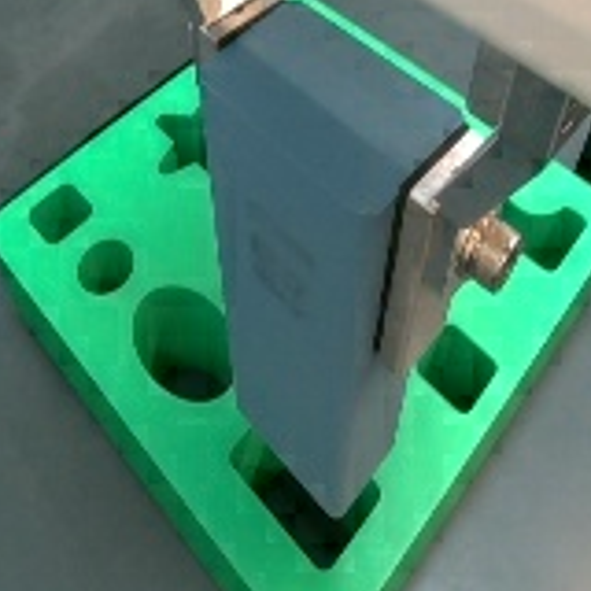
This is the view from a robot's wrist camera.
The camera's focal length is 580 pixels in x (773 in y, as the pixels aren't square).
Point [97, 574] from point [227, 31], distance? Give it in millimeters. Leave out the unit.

195

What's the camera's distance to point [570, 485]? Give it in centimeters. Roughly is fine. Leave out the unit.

27

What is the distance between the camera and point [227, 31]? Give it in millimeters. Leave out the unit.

134

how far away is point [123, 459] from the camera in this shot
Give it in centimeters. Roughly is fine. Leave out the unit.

28

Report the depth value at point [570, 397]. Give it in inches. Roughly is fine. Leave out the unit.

12

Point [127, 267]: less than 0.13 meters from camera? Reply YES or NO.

NO

